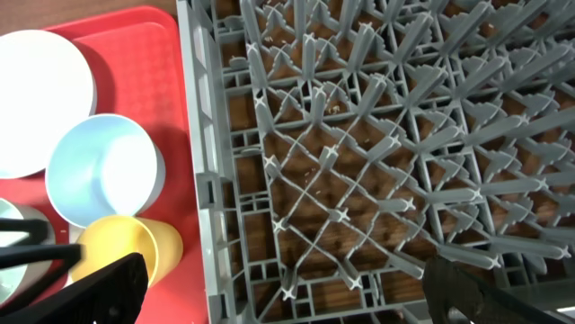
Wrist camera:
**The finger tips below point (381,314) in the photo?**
no

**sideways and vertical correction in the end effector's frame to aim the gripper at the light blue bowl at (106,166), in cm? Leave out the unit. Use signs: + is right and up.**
[-21.0, -7.5]

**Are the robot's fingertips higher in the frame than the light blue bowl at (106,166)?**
no

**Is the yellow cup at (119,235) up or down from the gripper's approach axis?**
down

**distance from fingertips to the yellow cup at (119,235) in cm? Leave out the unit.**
26.3

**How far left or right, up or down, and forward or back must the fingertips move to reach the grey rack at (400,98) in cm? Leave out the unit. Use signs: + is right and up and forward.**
[12.6, 0.1, 25.0]

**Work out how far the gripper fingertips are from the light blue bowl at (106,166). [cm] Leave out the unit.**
32.2

